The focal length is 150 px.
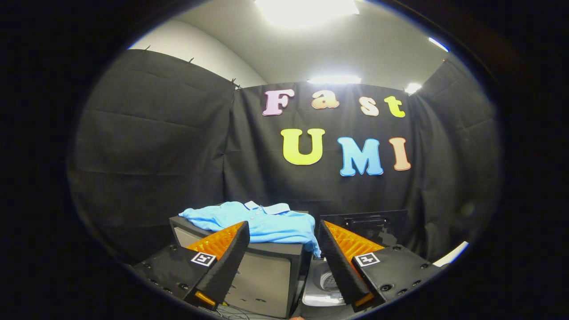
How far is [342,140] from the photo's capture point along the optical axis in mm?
997

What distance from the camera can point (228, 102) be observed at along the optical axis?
3.603ft

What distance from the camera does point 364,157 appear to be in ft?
3.102

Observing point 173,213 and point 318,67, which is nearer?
point 173,213

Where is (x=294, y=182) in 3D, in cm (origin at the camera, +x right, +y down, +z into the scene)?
(4.9, 13.2, 102.9)

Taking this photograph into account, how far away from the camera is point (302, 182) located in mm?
1021

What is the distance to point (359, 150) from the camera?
37.98 inches

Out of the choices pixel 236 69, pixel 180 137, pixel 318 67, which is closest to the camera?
pixel 180 137

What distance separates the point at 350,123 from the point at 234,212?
1.056m

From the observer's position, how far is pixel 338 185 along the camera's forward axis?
3.161ft

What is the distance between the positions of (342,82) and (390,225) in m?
1.400

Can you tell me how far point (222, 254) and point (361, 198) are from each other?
102.7 centimetres

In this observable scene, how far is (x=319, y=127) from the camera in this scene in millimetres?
1078

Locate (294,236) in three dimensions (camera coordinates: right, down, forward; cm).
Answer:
(1.6, 18.6, 30.2)

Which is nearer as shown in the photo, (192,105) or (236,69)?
(192,105)

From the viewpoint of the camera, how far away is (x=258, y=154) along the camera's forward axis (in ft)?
3.615

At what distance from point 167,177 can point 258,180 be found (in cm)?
66.2

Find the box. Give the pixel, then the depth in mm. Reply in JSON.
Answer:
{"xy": [266, 267], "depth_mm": 252}
